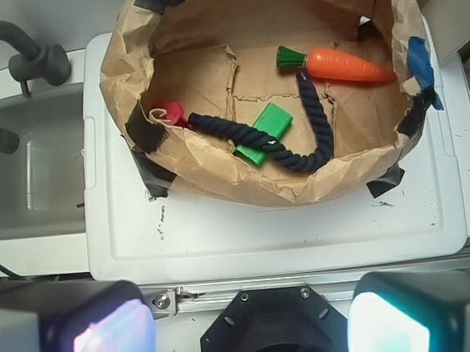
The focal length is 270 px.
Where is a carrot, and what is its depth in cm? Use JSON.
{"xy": [323, 62], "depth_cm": 27.7}
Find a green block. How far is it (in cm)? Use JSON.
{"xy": [274, 119], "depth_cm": 28.1}
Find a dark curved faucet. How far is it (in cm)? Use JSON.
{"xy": [37, 61], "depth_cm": 30.4}
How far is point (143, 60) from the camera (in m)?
0.207
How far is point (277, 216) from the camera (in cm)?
29.6
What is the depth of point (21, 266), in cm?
33.2
